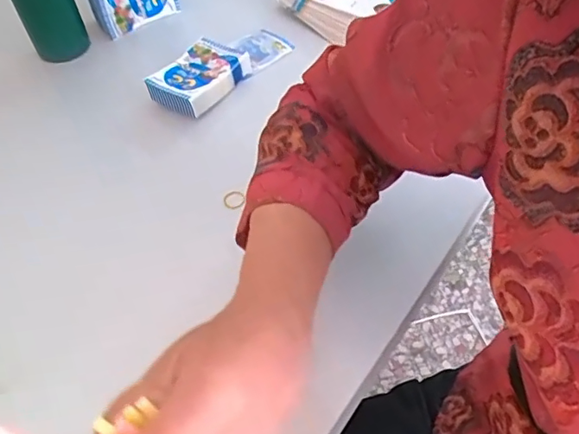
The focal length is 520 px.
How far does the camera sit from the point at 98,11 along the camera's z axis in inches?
25.88

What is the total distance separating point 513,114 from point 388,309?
0.218 metres

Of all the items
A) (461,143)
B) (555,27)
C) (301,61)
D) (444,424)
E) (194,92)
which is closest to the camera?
(555,27)

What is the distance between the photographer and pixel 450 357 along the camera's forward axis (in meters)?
1.120

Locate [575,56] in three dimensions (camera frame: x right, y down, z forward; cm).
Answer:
(11.1, -6.2, 20.0)

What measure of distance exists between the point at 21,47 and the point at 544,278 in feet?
2.393

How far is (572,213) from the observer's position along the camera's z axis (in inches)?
8.59

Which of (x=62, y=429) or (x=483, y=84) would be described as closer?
(x=483, y=84)

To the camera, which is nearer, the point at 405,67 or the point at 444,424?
the point at 405,67

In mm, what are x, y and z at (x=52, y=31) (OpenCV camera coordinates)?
(-310, -242, 675)

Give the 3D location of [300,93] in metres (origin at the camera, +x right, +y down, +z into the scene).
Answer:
(0.008, -0.089, 0.374)

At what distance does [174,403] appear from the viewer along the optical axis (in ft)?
0.553

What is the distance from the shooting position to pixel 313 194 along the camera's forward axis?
307mm

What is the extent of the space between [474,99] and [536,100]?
44mm

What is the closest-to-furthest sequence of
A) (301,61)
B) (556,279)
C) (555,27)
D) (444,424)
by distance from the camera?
(555,27) → (556,279) → (444,424) → (301,61)

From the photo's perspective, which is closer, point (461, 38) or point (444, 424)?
point (461, 38)

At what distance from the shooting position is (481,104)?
0.248 meters

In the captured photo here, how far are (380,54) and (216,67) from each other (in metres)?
0.357

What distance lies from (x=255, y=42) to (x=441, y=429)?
0.507m

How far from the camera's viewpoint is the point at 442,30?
26.0 cm

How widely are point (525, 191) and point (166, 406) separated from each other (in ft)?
0.563

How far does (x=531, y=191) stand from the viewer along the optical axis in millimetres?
224

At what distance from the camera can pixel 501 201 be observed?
238 mm
